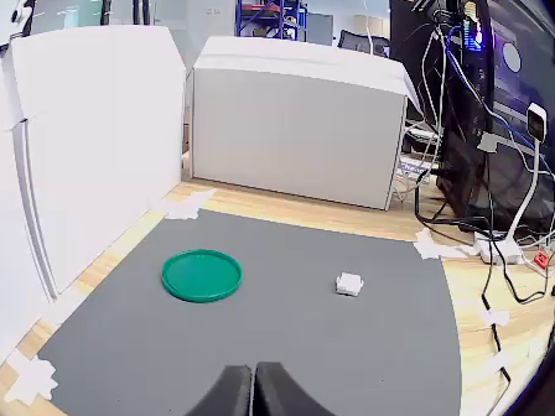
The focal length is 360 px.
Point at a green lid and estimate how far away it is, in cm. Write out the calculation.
Position in the image: (200, 275)
Edge pixels: (162, 276), (242, 276)
Size in pixels = 242 − 162 = 80 px
Real size ≈ 8.5 cm
Distance from the camera = focal length × real size / size in pixels = 360 × 8.5 / 80 = 38.2 cm
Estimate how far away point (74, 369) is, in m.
0.212
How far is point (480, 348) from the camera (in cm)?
22.2
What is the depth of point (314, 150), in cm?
53.3
